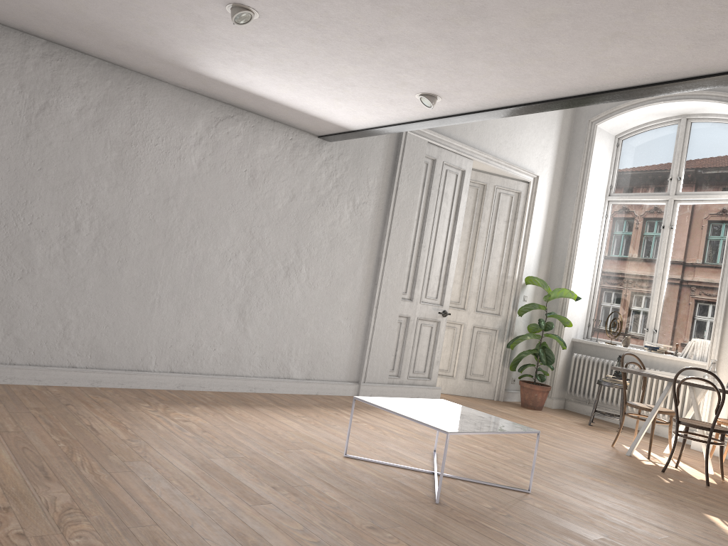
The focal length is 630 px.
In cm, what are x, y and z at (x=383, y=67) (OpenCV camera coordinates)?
(12, -131, 390)

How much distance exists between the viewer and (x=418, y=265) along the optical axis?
6.98 metres

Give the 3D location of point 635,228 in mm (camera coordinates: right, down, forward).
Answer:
(3524, -646, 8171)

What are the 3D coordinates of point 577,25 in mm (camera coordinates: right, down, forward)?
(1000, -1182, 2951)

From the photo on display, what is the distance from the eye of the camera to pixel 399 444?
15.3 ft

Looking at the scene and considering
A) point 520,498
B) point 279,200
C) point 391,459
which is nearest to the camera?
point 520,498

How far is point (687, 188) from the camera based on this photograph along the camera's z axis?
7738 mm

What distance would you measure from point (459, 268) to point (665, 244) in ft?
8.38

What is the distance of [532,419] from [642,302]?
2.32 metres

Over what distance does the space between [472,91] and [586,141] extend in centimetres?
482

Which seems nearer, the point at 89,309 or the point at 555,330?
the point at 89,309

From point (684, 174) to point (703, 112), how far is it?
29.7 inches

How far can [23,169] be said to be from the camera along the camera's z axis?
4.47 m

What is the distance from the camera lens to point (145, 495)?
2845 mm

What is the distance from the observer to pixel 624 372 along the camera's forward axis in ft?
20.1

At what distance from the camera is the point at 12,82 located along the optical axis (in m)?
4.38

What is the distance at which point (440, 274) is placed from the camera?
7248 millimetres

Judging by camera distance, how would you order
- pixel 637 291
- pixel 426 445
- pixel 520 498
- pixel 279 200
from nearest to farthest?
pixel 520 498 < pixel 426 445 < pixel 279 200 < pixel 637 291

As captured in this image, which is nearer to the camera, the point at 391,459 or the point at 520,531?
the point at 520,531

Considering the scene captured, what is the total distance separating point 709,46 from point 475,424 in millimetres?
2335

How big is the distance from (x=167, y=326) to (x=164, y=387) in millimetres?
502

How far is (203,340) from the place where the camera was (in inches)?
214

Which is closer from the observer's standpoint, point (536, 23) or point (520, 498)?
point (536, 23)
